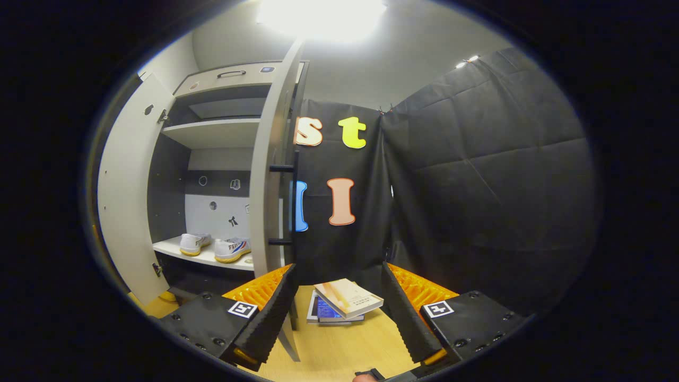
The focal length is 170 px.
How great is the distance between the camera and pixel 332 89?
44.50 inches

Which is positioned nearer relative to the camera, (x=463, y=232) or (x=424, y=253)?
(x=463, y=232)

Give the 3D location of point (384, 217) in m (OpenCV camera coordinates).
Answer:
(0.262, 0.157, 1.016)

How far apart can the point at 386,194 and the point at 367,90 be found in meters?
1.022

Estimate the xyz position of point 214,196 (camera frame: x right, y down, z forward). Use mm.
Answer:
(-545, 7, 585)

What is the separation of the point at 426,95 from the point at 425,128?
0.755 ft

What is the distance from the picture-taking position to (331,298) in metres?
0.577

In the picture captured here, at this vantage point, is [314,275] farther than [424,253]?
Yes

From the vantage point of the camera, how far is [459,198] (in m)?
0.556

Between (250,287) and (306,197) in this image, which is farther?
(306,197)

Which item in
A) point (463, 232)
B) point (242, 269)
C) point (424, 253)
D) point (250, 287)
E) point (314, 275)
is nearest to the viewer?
point (250, 287)

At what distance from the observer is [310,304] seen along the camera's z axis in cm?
61.1

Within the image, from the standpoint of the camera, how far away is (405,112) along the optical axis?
877 millimetres

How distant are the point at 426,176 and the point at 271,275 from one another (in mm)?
788

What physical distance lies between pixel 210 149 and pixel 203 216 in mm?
339

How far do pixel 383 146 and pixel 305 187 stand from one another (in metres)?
0.613

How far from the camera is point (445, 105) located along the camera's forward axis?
0.580 meters

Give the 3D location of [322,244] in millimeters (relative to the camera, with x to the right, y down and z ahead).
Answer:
(-110, 326, 958)

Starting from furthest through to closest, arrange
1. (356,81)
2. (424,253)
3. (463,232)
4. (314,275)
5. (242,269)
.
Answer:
(356,81)
(314,275)
(424,253)
(463,232)
(242,269)

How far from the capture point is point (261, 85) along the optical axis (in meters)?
0.414

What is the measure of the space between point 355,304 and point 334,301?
0.088m

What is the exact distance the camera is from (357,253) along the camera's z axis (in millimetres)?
1017

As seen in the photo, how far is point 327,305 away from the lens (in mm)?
584
